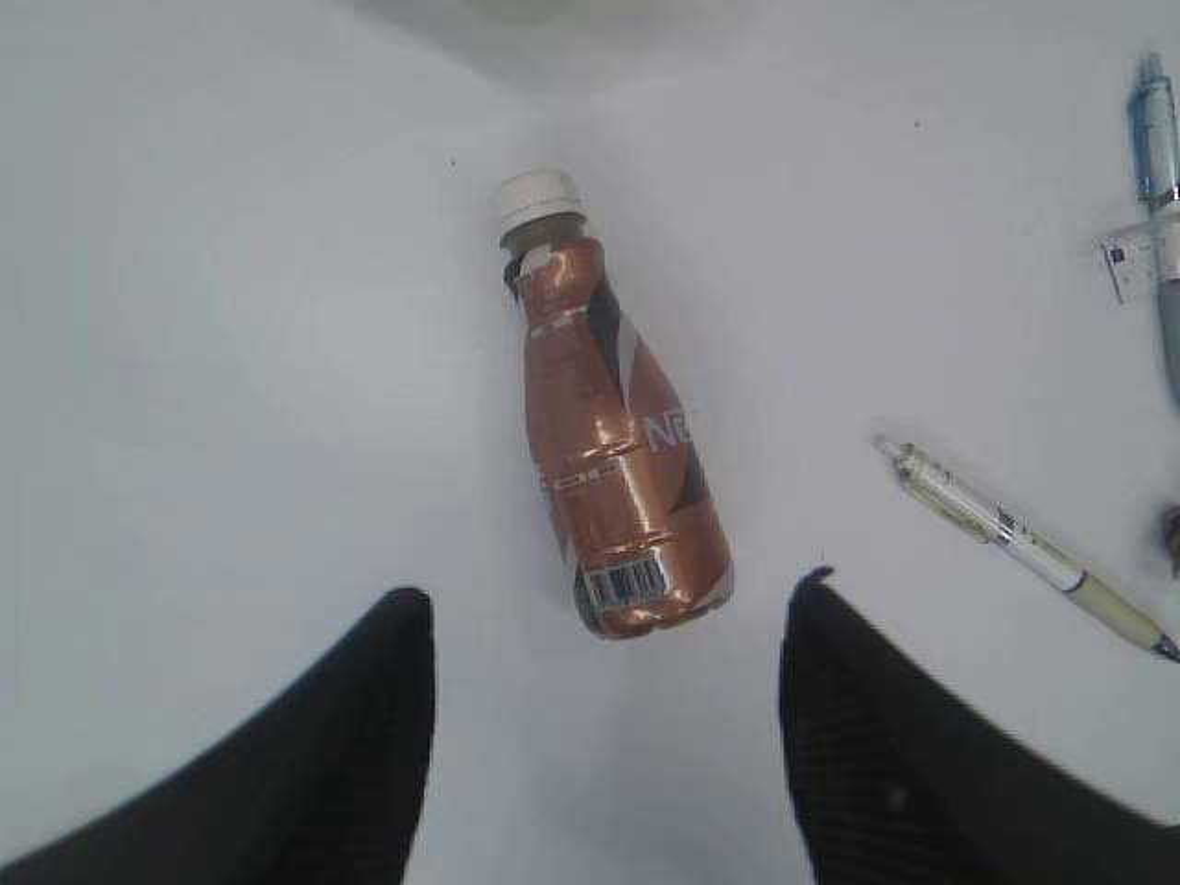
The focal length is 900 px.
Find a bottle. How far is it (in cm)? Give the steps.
Location: (640, 539)
Opposite edges: (532, 174), (667, 626)
Size in the image = √((667 - 532)² + (626 - 174)²) = 472 px
Physical size ≈ 16.2 cm
Depth = focal length × physical size / size in the image = 900 × 16.2 / 472 = 30.9 cm
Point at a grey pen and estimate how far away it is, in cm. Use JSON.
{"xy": [928, 480], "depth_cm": 35.2}
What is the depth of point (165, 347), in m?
0.345
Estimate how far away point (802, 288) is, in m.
0.362
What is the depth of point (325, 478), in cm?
34.6
